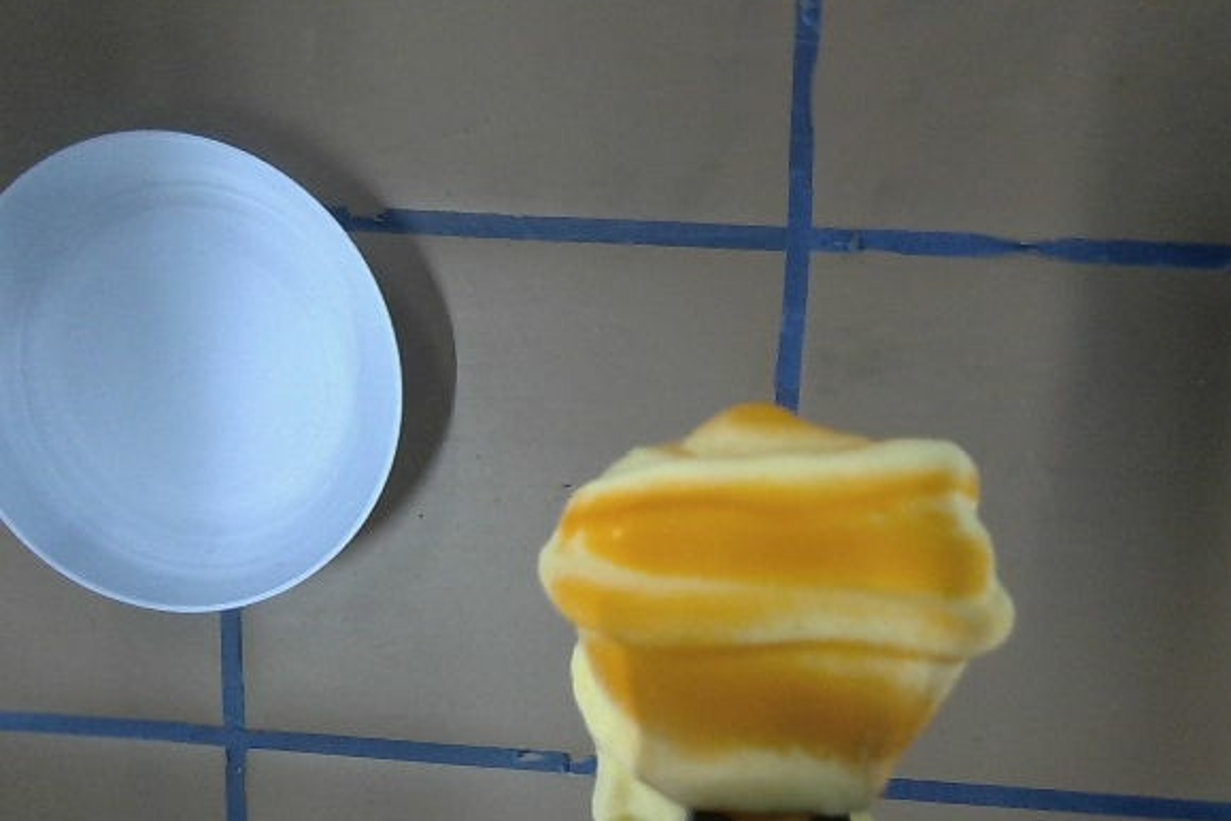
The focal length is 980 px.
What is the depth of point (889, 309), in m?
0.411
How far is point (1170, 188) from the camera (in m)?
0.396
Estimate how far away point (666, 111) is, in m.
0.404
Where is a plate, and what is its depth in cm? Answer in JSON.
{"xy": [200, 371], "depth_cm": 43.2}
